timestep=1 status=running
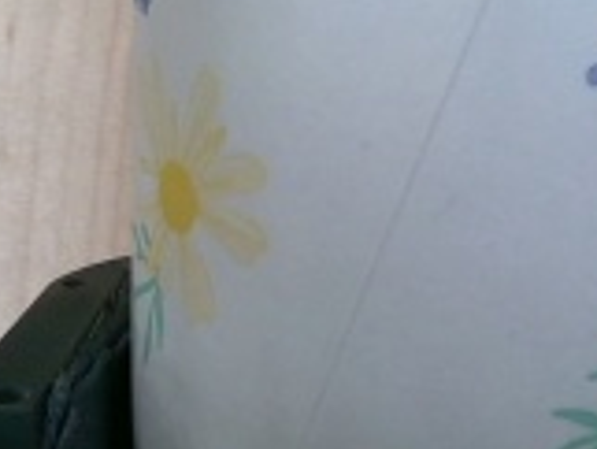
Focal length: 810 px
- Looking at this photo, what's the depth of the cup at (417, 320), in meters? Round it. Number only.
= 0.06
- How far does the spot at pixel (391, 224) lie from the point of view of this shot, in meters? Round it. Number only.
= 0.06
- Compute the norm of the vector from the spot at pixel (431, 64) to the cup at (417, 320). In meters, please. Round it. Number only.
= 0.02
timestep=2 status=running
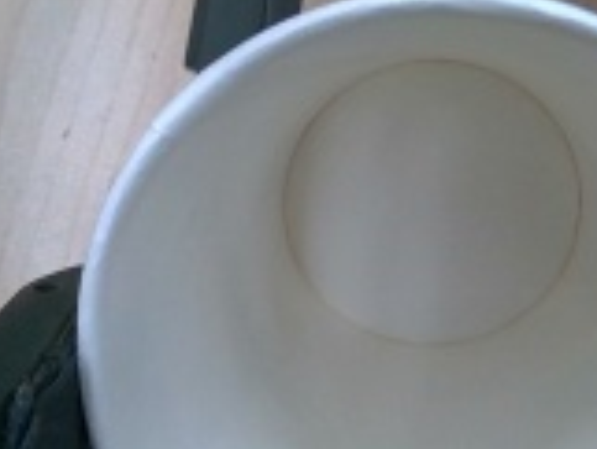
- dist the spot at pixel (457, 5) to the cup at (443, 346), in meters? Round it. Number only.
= 0.09
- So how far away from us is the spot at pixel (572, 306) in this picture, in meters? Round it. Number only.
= 0.13
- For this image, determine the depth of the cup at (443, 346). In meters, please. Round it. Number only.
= 0.15
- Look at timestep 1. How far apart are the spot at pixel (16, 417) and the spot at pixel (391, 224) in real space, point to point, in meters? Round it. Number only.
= 0.04
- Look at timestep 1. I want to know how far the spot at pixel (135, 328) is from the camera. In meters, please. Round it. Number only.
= 0.08
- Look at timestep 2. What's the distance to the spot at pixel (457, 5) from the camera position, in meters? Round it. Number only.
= 0.07
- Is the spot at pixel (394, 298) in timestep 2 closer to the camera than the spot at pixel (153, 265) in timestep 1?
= No
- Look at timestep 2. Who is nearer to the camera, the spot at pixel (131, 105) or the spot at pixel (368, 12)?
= spot at pixel (368, 12)
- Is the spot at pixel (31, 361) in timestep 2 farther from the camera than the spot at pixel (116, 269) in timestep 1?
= No
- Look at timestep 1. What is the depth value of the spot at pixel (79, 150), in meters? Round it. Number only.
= 0.16
